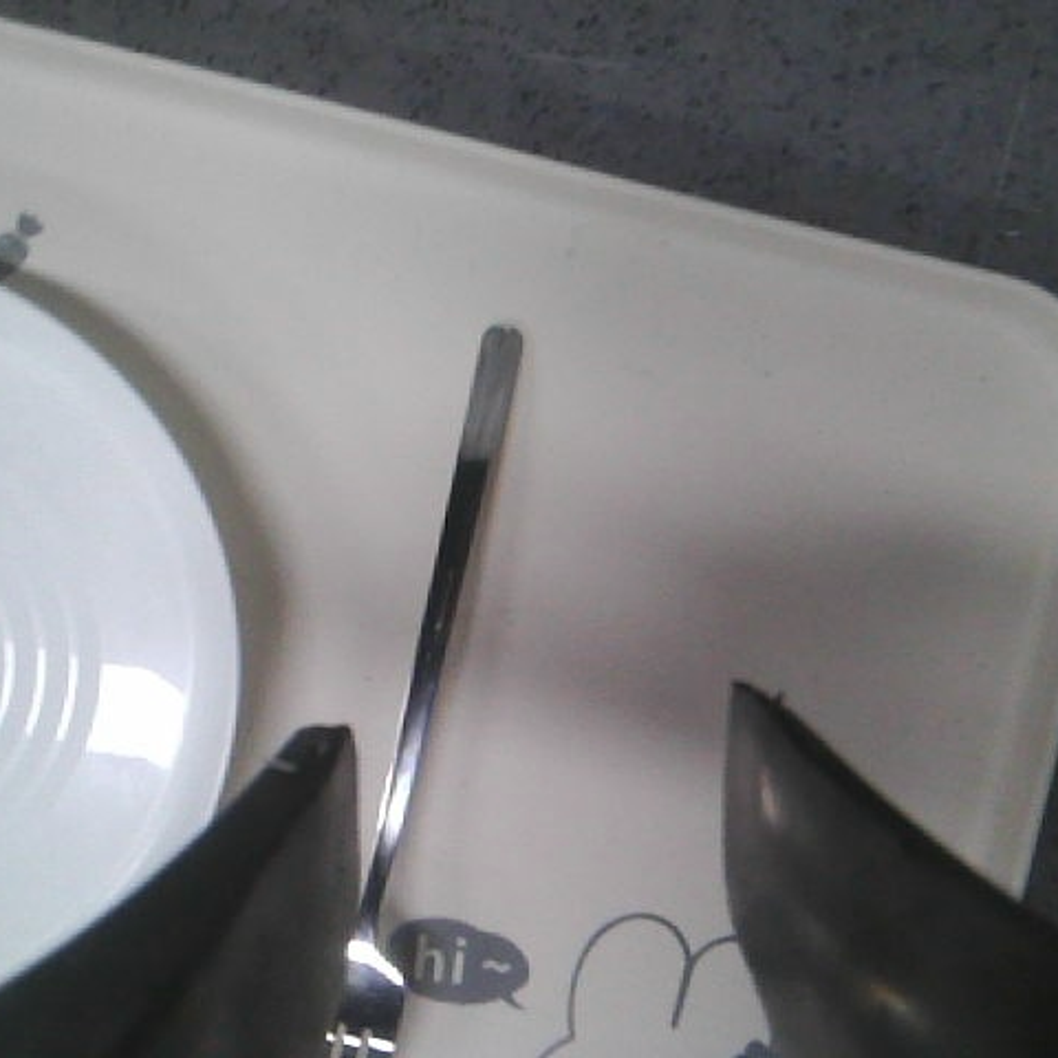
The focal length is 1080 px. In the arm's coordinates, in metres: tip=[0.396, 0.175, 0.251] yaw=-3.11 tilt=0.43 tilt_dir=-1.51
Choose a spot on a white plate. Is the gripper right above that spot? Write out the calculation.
White plate: at (34, 622)
Going straight down, the gripper lands at: (561, 687)
Offset right in the picture ≈ -0.115 m
Offset up in the picture ≈ 0.018 m
Picture right, in the arm's axes = (cos(yaw), sin(yaw)) = (cos(-3.11), sin(-3.11)) = (-1.000, -0.032)
Picture up, in the arm's axes = (-sin(yaw), cos(yaw)) = (0.032, -1.000)
Move = offset right × picture right + offset up × picture up = -0.115 × (-1.000, -0.032) + 0.018 × (0.032, -1.000) = (0.116, -0.014) m
Target = tip + move = (0.396, 0.175) + (0.116, -0.014) = (0.512, 0.161) m
Distance to move = √(0.116² + (-0.014)²) = 0.117 m
Lined up (within 0.02 m)? 0.117 ≥ 0.02, so no
